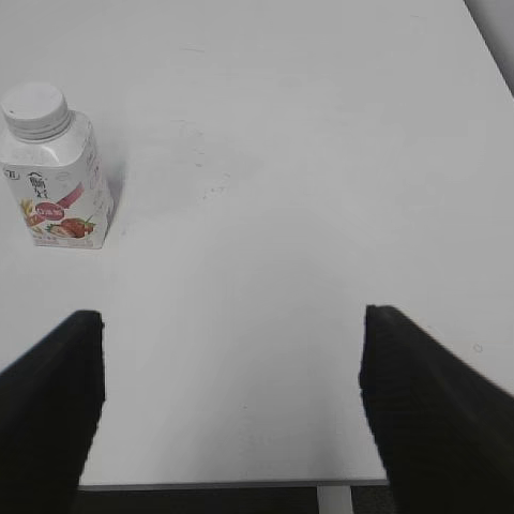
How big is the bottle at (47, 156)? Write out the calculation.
Real size ≈ 12.6 cm
Edges: (28, 84), (73, 247)
Apparent size = √((73 − 28)² + (247 − 84)²) = 169 px
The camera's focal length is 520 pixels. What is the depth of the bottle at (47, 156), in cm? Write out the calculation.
Distance from the camera = focal length × real size ÷ apparent size = 520 × 12.6 ÷ 169 = 38.8 cm
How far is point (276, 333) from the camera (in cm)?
37.7
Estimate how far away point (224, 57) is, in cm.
57.1
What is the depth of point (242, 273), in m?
0.407
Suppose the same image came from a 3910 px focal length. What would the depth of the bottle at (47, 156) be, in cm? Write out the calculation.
Distance from the camera = focal length × real size ÷ apparent size = 3910 × 12.6 ÷ 169 = 291.5 cm
